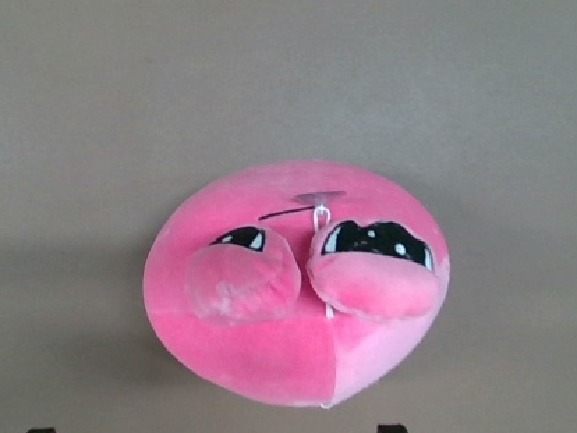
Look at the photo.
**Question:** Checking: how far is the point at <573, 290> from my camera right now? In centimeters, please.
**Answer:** 40.9 cm.

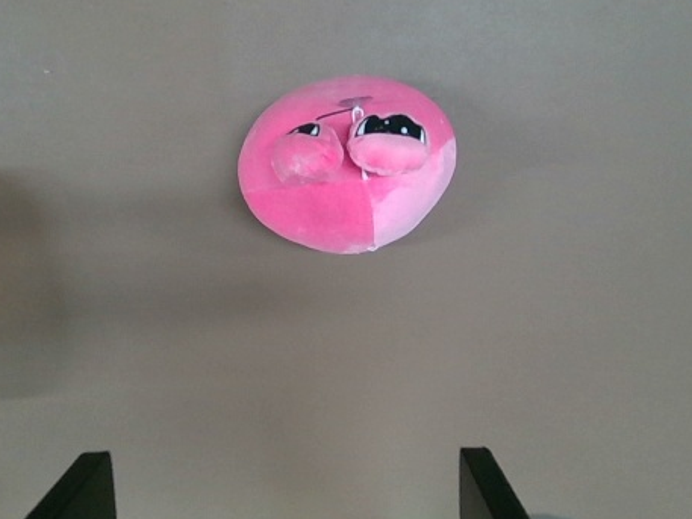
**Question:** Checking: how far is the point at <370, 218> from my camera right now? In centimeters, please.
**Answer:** 45.6 cm.

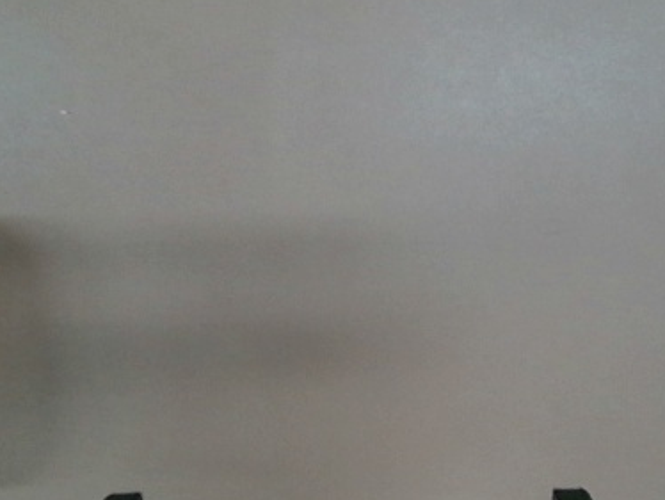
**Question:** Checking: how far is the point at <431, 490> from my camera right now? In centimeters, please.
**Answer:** 63.3 cm.

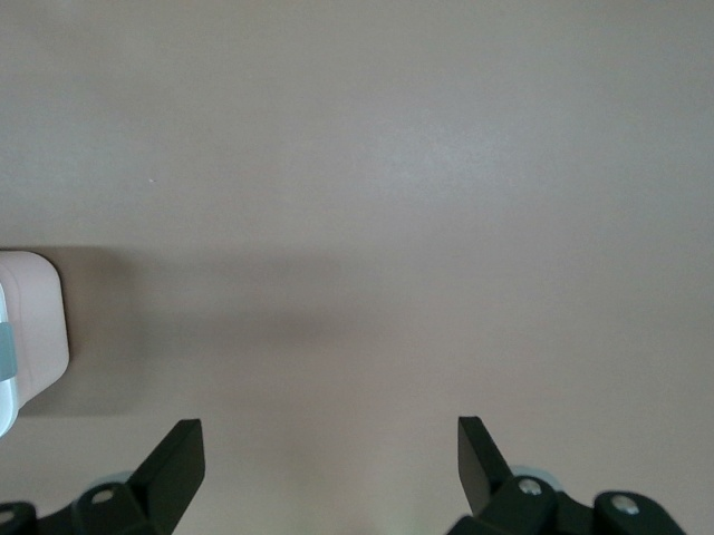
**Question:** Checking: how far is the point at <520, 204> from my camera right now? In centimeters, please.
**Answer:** 58.3 cm.

